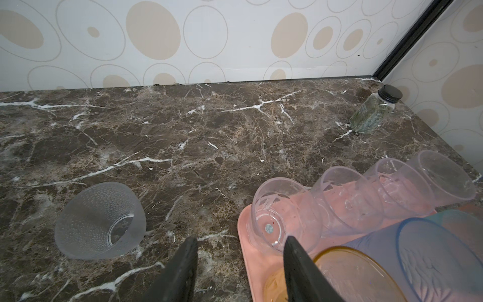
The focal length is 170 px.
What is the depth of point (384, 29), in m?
0.520
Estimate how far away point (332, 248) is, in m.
0.134
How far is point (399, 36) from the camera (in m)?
0.554
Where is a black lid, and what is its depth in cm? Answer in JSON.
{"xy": [391, 95], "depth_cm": 34.9}
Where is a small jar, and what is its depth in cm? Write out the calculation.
Pixel: (378, 106)
Edges: (366, 100), (383, 117)
Apparent span = sqrt((383 - 366)^2 + (117 - 100)^2) = 24 px
Real span: about 5.3 cm
Distance = focal length * real span / apparent span = 170 * 5.3 / 24 = 37.5 cm
